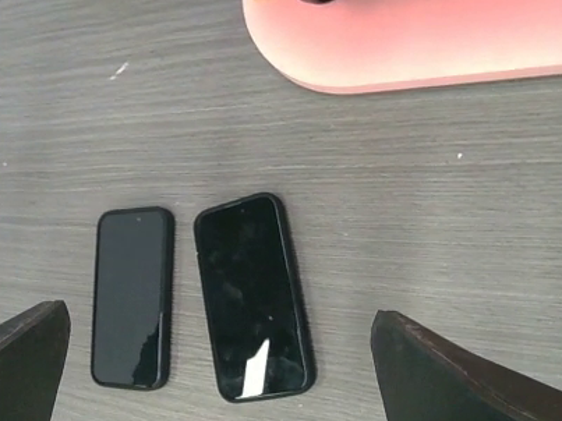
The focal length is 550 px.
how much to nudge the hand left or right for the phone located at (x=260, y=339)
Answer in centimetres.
right: 2.7 cm

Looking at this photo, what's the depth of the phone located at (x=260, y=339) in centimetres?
about 39.9 cm

